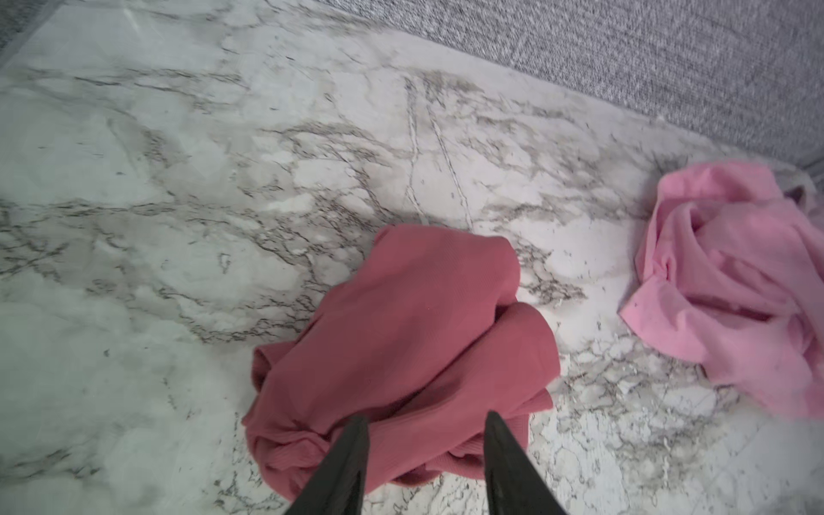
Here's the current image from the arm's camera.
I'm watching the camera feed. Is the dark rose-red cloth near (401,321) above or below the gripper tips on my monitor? Above
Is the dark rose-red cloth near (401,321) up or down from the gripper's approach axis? Down
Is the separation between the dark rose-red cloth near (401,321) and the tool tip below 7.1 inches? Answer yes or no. Yes
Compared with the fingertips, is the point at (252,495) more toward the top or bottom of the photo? Bottom
